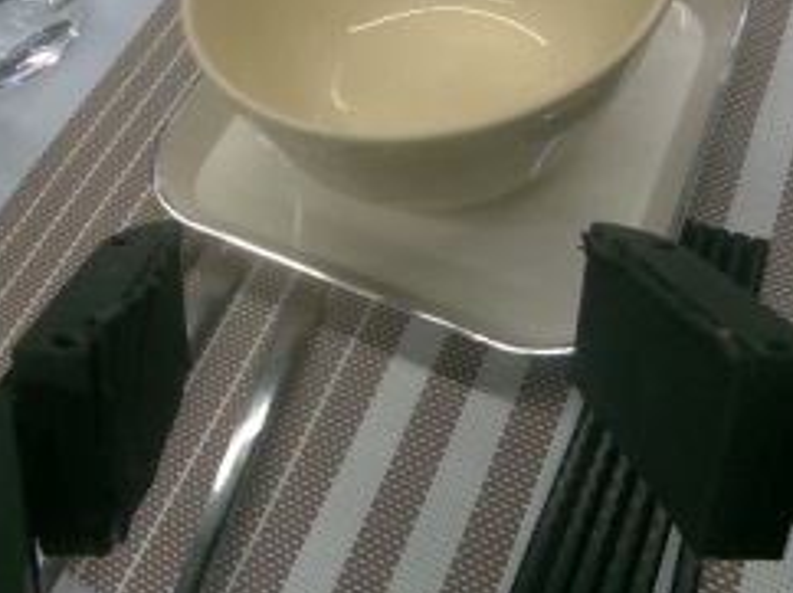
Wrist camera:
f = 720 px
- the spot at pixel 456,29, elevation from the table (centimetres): 2
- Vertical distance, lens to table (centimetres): 19
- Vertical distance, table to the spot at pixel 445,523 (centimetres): 0
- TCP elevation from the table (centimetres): 9
